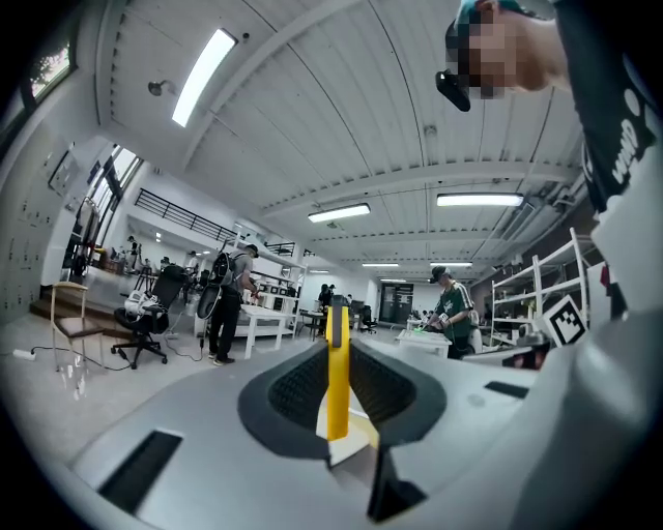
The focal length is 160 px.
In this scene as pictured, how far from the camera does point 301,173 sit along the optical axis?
89.30 inches

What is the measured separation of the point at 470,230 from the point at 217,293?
4.780m

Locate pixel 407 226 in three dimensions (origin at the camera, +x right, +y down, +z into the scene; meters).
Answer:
(1.674, -0.884, 3.267)

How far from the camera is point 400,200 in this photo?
250.8 cm

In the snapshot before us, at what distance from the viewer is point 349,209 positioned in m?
2.405

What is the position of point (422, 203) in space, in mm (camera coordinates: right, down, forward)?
(1577, -1102, 2449)

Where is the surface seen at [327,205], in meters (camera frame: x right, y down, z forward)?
(-0.104, -1.208, 3.024)

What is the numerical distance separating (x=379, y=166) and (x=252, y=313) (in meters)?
2.684

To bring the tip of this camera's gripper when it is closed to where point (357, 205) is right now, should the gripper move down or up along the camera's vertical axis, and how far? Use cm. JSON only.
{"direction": "up", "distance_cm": 98.9}

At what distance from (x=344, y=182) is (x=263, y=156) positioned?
1.317 m

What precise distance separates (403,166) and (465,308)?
2.007m

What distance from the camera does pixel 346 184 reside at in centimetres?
232.0

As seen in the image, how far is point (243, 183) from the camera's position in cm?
260.1

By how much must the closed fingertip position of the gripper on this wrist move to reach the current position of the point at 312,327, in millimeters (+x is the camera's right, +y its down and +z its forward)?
(-575, 1656, 3982)

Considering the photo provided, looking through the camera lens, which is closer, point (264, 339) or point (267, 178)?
point (267, 178)

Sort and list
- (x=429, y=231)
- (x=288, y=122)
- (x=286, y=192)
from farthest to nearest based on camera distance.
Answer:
(x=429, y=231) → (x=286, y=192) → (x=288, y=122)

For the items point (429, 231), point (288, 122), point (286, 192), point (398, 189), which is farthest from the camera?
point (429, 231)

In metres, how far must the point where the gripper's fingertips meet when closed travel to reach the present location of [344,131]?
2.138

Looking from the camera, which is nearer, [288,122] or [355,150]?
[288,122]

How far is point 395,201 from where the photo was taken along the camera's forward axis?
8.428 feet

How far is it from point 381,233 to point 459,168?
242.9 centimetres

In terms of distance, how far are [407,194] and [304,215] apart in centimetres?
225.8

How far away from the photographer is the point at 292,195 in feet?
9.335

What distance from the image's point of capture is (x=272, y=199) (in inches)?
119.90

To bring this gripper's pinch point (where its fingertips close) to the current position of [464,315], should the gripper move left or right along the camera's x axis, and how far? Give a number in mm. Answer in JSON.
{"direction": "right", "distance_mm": 1569}

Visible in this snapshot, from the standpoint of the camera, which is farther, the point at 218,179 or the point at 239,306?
the point at 218,179

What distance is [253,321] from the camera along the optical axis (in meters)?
1.846
